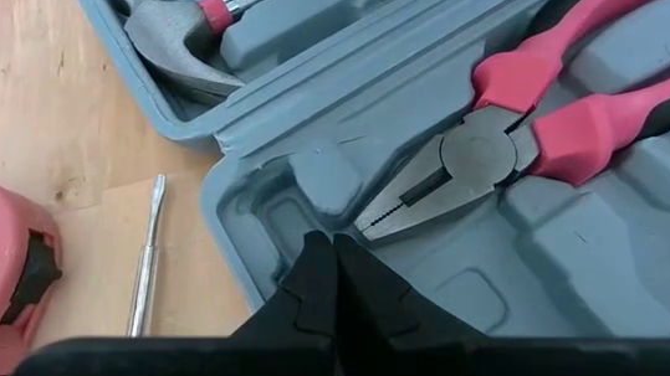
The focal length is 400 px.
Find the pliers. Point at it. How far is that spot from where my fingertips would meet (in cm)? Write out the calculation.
Where the fingertips would meet: at (337, 256), depth ≈ 11.0 cm
Pliers: at (475, 158), depth ≈ 11.1 cm
Forward = object depth - fingertip depth = 11.1 - 11.0 = 0.1 cm
Right of the fingertips ≈ 3.8 cm
Down from the fingertips ≈ -2.7 cm
Total distance = √(forward² + right² + down²) = √(0.1² + 3.8² + (-2.7)²) = 4.7 cm
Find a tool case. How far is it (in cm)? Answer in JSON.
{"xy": [561, 261], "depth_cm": 10.0}
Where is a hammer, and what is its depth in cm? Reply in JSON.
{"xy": [174, 27], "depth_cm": 13.2}
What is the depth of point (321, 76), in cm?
11.8
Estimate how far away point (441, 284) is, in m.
0.109
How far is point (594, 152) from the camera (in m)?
0.104
